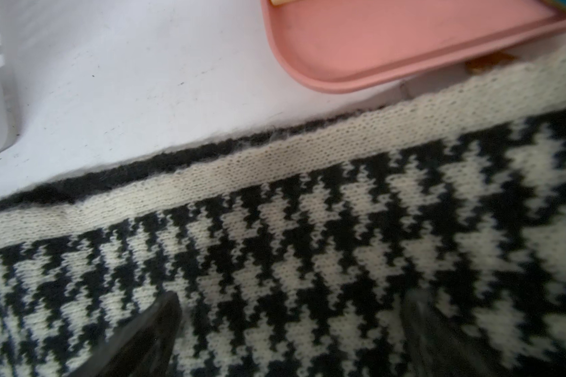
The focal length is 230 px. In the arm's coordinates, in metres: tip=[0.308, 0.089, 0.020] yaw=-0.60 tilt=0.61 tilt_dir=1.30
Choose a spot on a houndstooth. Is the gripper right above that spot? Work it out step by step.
Houndstooth: at (313, 252)
Where the gripper would land: (289, 300)
Error right in the picture ~ 0.010 m
Error up in the picture ~ 0.019 m
Picture right, in the arm's axes = (cos(yaw), sin(yaw)) = (cos(-0.60), sin(-0.60)) = (0.825, -0.565)
Picture up, in the arm's axes = (-sin(yaw), cos(yaw)) = (0.565, 0.825)
Move = error right * picture right + error up * picture up = 0.010 * (0.825, -0.565) + 0.019 * (0.565, 0.825) = (0.019, 0.010) m
Goal = tip + move = (0.308, 0.089) + (0.019, 0.010) = (0.327, 0.099) m
Length of the move = sqrt(0.019**2 + 0.010**2) = 0.021 m
Lined up (within 0.02 m)? 0.021 >= 0.02, so no
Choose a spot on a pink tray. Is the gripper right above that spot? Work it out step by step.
Pink tray: at (348, 43)
Where the gripper would land: (289, 300)
Error right in the picture ~ 0.026 m
Error up in the picture ~ 0.110 m
Picture right, in the arm's axes = (cos(yaw), sin(yaw)) = (cos(-0.60), sin(-0.60)) = (0.825, -0.565)
Picture up, in the arm's axes = (-sin(yaw), cos(yaw)) = (0.565, 0.825)
Move = error right * picture right + error up * picture up = 0.026 * (0.825, -0.565) + 0.110 * (0.565, 0.825) = (0.084, 0.076) m
Goal = tip + move = (0.308, 0.089) + (0.084, 0.076) = (0.392, 0.165) m
Length of the move = sqrt(0.084**2 + 0.076**2) = 0.113 m
Lined up (within 0.02 m)? 0.113 >= 0.02, so no
